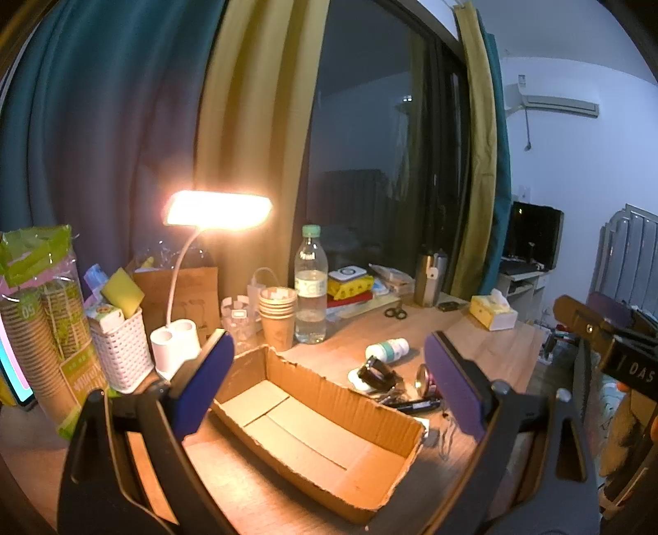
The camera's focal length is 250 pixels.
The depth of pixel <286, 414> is 12.2 inches.
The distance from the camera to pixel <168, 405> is 2.4 inches.
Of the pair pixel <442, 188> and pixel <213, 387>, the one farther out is pixel <442, 188>.
